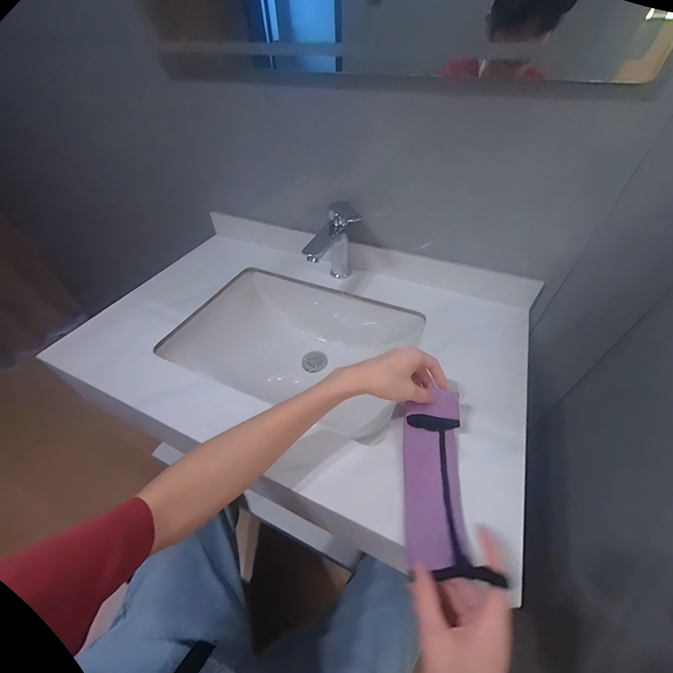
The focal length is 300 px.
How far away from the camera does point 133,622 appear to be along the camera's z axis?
467mm

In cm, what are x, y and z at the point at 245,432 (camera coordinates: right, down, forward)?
(-9.8, 10.4, 32.1)

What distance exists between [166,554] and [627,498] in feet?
2.570

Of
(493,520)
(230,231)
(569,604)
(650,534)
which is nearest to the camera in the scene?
(493,520)

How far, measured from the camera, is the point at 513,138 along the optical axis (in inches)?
22.40

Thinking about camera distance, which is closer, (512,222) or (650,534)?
(650,534)

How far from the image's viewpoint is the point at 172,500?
28.3 centimetres

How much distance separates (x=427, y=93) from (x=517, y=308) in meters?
0.419

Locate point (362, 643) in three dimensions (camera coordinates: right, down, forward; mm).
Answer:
(41, 477, 461)

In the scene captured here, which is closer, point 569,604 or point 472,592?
point 472,592

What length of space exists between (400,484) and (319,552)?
1.543ft

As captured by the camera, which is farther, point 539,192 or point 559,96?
point 539,192

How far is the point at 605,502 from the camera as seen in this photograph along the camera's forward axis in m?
0.496

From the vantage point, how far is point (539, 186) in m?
0.586

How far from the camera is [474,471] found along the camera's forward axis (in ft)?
1.287

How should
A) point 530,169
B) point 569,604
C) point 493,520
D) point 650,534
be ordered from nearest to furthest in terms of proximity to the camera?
point 493,520 → point 650,534 → point 569,604 → point 530,169

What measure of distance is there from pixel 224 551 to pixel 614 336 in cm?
85.5

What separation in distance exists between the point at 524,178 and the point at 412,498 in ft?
2.075

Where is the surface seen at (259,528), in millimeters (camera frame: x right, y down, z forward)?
(-284, 706, 1094)

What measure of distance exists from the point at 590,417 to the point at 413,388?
0.490 meters

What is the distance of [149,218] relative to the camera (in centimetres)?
56.3

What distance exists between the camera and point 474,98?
0.535 m

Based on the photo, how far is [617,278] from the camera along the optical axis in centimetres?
53.8
